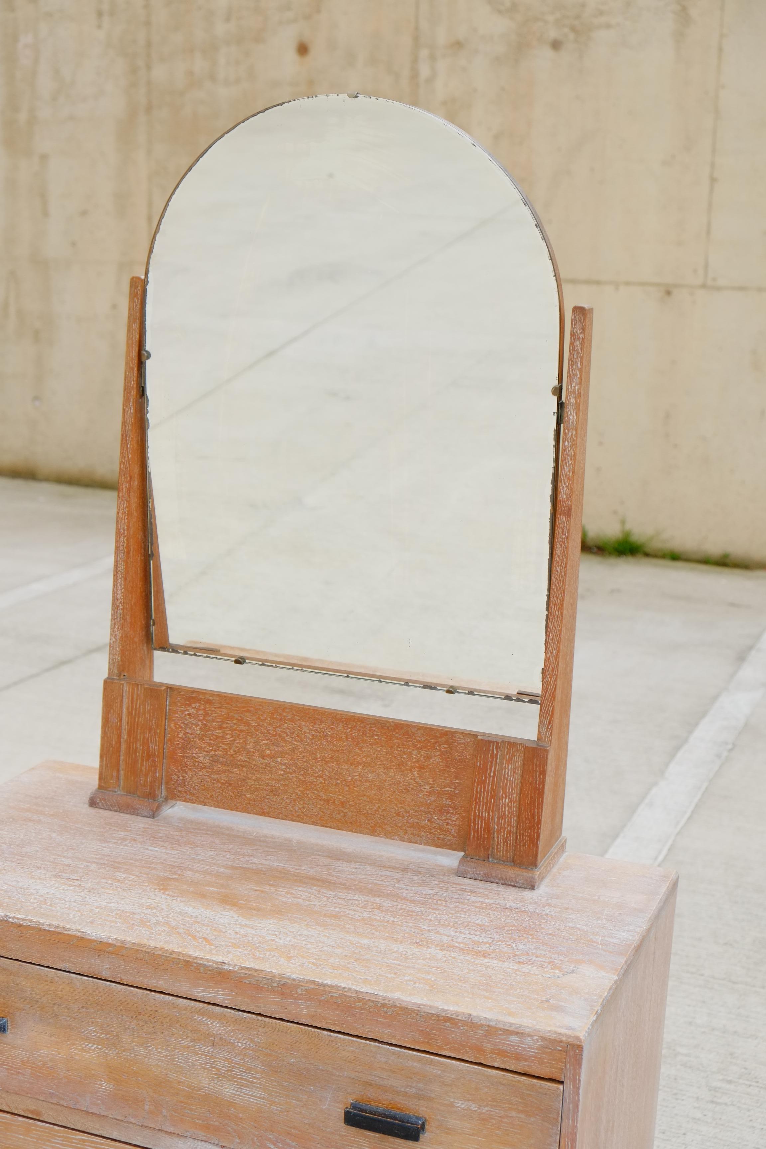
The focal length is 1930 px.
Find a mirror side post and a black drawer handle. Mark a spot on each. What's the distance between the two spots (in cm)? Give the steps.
Mirror side post: at (540, 766), depth ≈ 212.1 cm
Black drawer handle: at (385, 1120), depth ≈ 189.1 cm
Difference across the image ≈ 36.7 cm
Depth difference = 212.1 − 189.1 = 23.0 cm
Total distance = √(difference across the image² + depth difference²) = √(36.7² + 23.0²) = 43.3 cm
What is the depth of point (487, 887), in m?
2.14
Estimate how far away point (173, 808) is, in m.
2.32
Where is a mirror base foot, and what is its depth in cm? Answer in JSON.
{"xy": [510, 869], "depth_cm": 215.0}
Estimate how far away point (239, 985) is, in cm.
193.2
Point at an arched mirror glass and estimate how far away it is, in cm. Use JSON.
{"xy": [356, 399], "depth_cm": 218.5}
